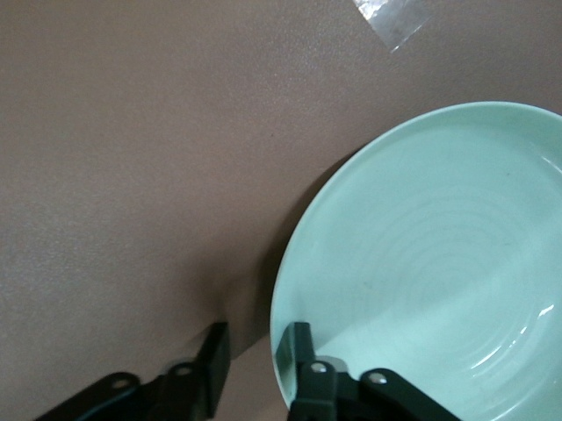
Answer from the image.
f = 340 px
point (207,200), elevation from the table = 0 millimeters
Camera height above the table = 142 millimeters
